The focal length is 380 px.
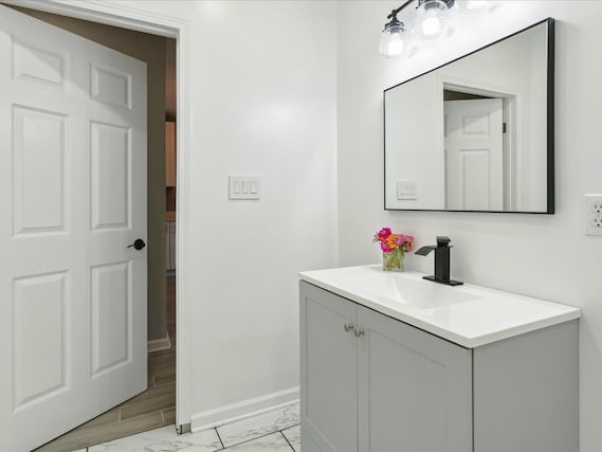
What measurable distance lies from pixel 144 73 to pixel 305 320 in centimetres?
173

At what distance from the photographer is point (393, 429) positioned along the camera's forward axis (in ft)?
3.65

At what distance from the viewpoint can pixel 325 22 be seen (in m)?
2.21

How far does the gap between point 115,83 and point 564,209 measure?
7.21 ft

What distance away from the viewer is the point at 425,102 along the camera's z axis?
1.63 meters

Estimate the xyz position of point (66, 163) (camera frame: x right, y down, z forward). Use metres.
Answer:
(-1.14, -0.30, 1.89)

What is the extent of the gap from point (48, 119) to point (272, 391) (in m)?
1.78

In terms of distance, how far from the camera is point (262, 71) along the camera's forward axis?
2035mm

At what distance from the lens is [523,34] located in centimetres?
121

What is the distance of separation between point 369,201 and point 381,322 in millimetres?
977

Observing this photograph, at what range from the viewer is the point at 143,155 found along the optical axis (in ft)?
7.43

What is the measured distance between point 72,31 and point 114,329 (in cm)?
171

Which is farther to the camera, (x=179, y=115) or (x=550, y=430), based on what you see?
(x=179, y=115)

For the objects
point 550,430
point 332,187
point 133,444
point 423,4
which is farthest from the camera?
point 332,187

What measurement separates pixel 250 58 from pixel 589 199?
5.41 feet

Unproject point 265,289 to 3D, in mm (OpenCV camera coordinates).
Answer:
(-196, 348, 2084)

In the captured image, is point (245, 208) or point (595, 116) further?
point (245, 208)

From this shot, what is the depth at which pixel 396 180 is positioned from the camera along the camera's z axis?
1.80 metres

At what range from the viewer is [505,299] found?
3.97 feet

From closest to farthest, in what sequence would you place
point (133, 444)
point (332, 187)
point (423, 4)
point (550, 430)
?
point (550, 430) → point (423, 4) → point (133, 444) → point (332, 187)

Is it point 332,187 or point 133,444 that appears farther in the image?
point 332,187

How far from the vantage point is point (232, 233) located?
1982 millimetres

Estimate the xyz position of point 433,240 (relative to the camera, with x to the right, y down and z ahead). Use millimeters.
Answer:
(575, 64, 1629)
